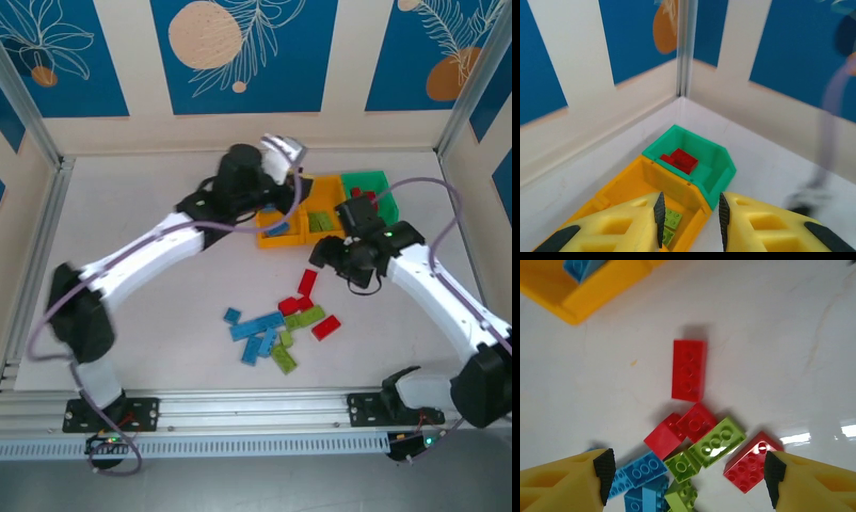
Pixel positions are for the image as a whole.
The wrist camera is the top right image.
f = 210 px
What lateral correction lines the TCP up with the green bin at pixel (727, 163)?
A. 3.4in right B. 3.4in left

A

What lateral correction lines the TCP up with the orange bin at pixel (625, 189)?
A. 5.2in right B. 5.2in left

B

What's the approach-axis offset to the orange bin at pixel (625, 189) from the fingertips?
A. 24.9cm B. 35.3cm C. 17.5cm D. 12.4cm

A

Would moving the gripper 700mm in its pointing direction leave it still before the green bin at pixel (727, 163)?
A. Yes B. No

B

